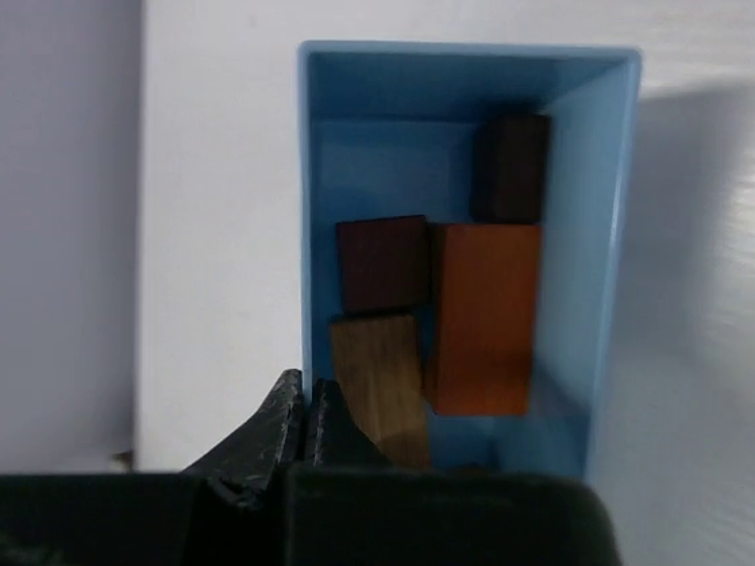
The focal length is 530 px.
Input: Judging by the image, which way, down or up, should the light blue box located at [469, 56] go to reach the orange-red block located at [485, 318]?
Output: down
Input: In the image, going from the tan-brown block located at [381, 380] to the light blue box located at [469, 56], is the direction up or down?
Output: up
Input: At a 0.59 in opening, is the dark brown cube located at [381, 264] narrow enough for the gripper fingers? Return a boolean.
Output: False
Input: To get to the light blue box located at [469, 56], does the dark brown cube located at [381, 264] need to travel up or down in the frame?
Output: up
